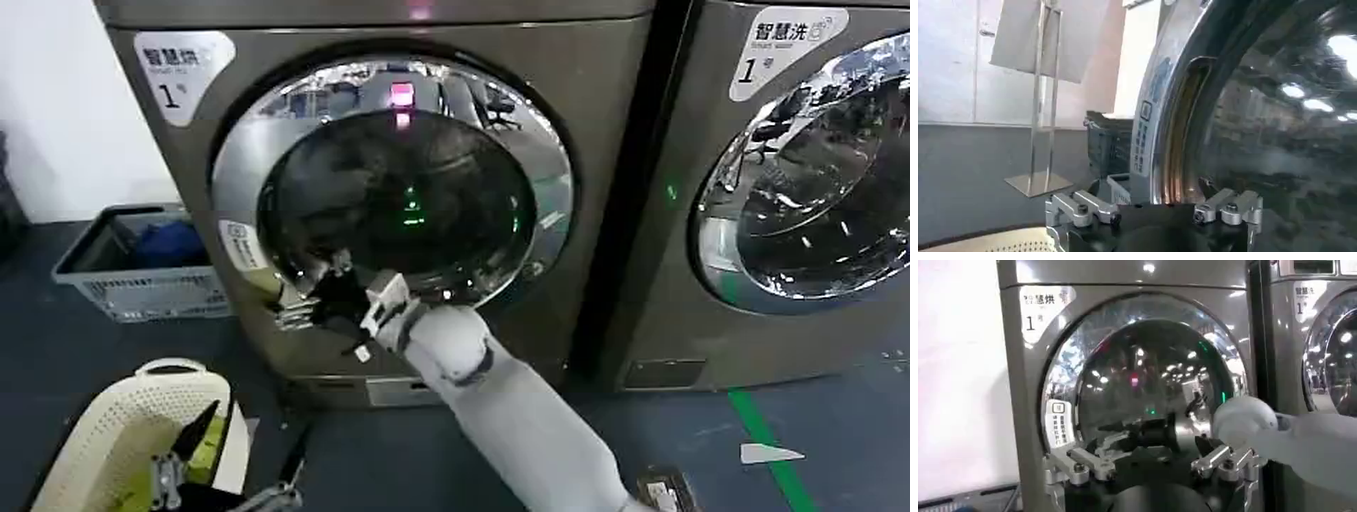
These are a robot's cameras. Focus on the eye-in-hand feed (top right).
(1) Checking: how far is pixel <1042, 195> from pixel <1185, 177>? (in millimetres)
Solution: 1192 millimetres.
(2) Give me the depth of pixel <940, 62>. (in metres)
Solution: 2.334 metres.
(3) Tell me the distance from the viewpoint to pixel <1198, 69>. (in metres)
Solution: 0.236 metres.
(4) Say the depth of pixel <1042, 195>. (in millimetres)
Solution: 1255 millimetres.
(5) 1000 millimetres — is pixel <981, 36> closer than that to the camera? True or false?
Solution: False.
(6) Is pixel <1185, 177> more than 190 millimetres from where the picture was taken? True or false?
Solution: True.
